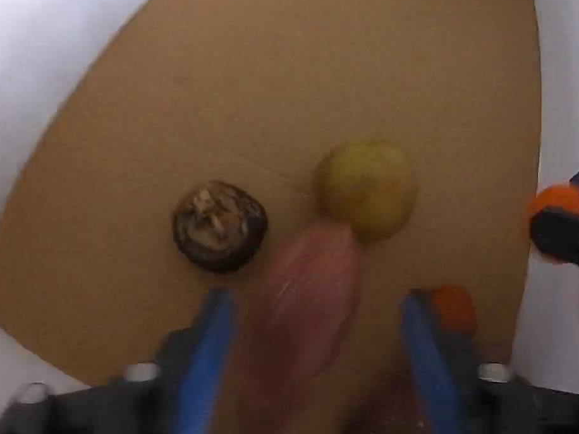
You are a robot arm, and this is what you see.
Swiping on a touchscreen showing this image from the yellow fruit seen at (363, 189) straight over to the dark brown fruit seen at (218, 226), would the swipe go right or left? left
Reading the image from left to right, which do you come to first, the dark brown fruit seen at (218, 226) or the yellow fruit seen at (363, 189)? the dark brown fruit
